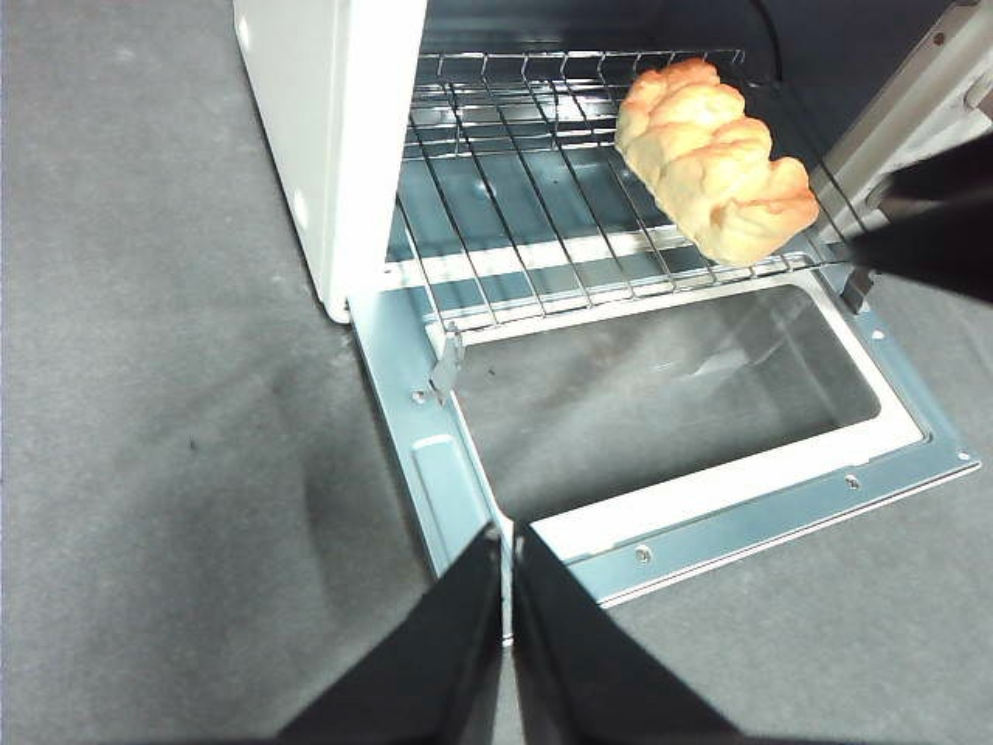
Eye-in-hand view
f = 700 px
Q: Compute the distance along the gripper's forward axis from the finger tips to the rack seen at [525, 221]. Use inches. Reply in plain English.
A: About 12.1 in, forward only.
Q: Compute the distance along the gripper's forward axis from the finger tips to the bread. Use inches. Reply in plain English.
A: About 10.1 in, forward only.
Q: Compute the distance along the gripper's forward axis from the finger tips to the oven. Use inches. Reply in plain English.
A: About 9.6 in, forward only.
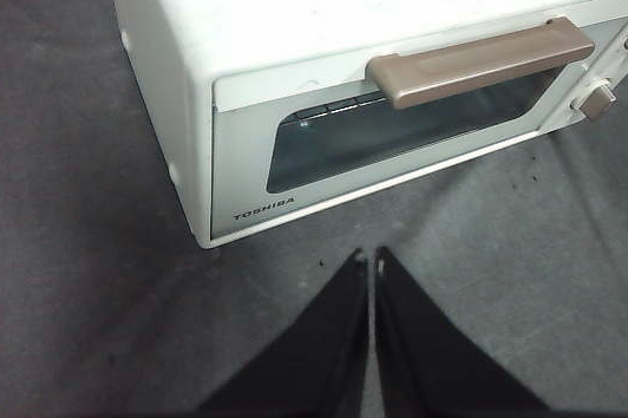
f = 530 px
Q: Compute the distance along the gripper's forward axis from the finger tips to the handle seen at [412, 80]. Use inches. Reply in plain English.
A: About 5.2 in, forward only.
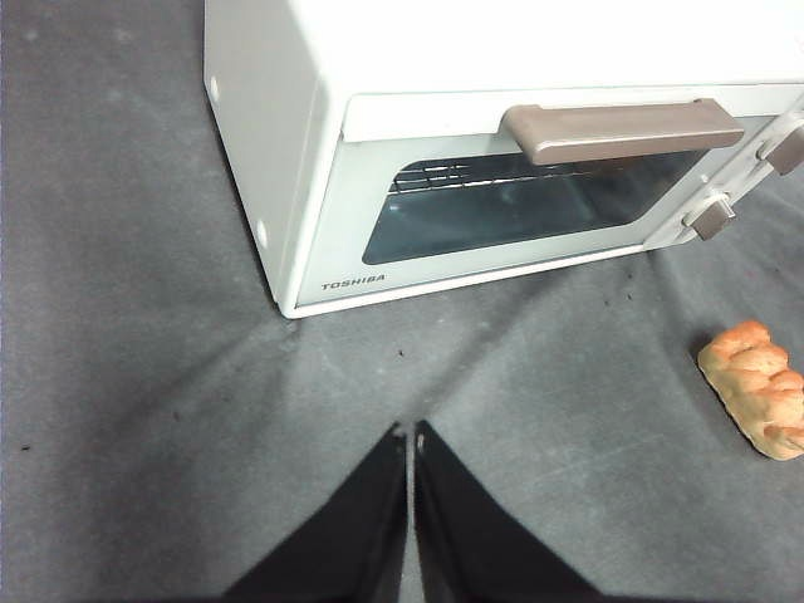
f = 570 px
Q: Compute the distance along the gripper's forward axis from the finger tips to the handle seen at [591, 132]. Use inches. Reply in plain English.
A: About 5.9 in, forward only.
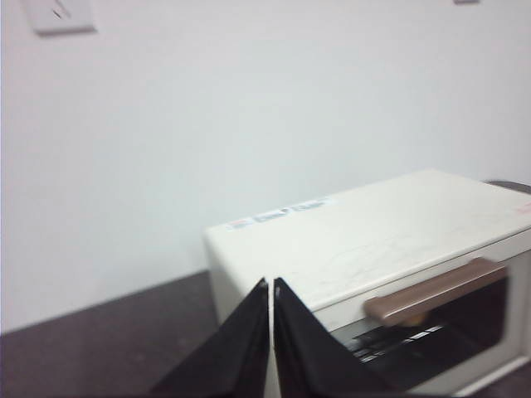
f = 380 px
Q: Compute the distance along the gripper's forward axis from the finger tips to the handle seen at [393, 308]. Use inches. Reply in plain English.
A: About 5.1 in, forward only.
